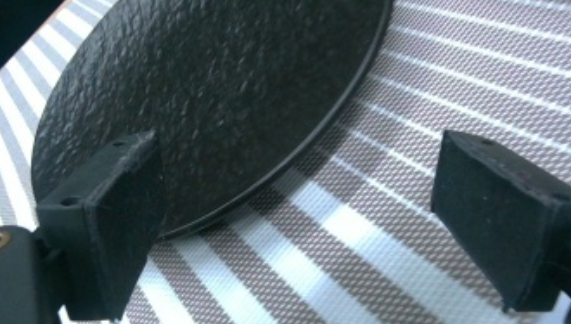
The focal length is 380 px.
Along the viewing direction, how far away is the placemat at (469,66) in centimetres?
Maybe 13.8 cm.
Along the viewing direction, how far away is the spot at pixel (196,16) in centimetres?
Maybe 22.4 cm.
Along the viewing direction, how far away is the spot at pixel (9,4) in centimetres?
Maybe 141.0 cm.
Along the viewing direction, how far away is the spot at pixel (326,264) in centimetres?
Maybe 12.4 cm.
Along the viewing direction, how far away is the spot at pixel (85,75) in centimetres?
Maybe 24.0 cm.
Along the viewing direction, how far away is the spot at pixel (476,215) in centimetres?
Maybe 8.6 cm.
